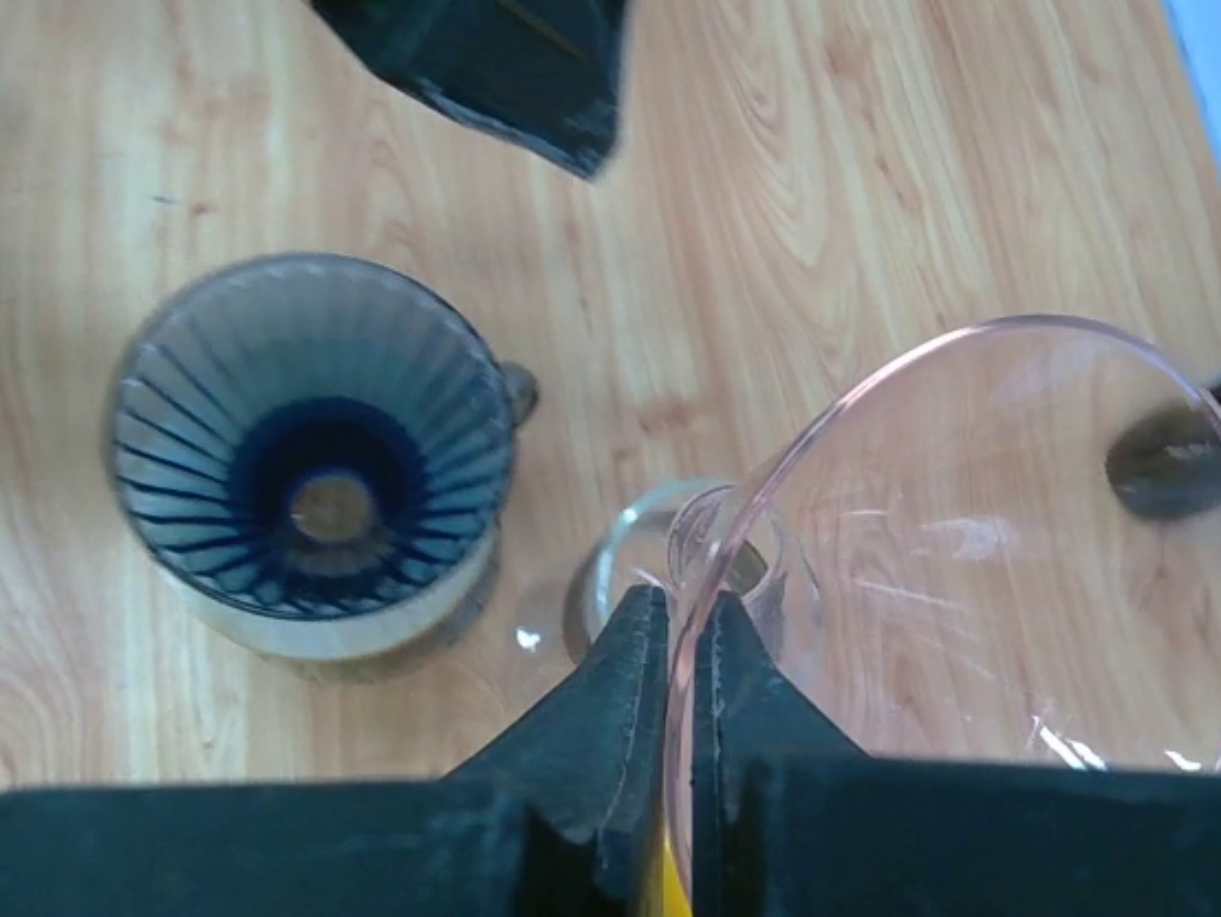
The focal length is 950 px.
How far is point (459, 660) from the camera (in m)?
0.383
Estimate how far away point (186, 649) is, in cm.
35.2
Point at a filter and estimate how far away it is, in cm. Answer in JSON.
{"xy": [314, 395], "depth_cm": 27.9}
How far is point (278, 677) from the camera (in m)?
0.360
